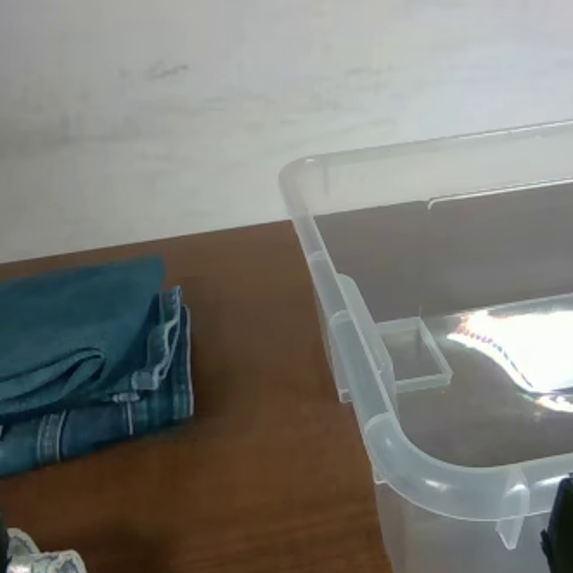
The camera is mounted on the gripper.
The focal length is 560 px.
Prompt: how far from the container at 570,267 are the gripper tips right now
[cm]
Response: Roughly 39.7cm.

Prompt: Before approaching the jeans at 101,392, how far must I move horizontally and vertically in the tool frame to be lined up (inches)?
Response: The sideways and vertical offset from the gripper's axis to the jeans at 101,392 is 4.2in left and 4.6in down.

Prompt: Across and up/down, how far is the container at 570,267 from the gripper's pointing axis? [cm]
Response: It's 21.6cm right and 8.2cm down in the gripper's frame.

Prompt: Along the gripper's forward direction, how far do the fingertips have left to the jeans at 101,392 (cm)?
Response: 20.9cm from the fingertips.

